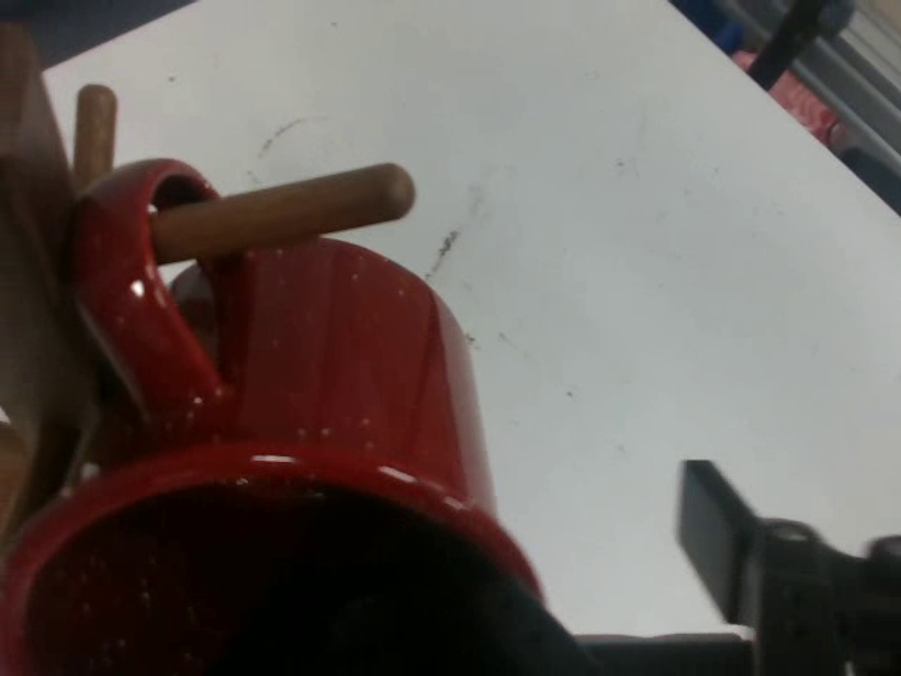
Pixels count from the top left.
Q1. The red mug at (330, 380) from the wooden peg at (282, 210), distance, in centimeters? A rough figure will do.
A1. 4 centimeters

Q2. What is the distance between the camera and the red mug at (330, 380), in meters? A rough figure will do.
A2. 0.16 meters

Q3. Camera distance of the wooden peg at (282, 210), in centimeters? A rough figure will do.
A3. 14 centimeters

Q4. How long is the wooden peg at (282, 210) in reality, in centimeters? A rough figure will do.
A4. 5 centimeters

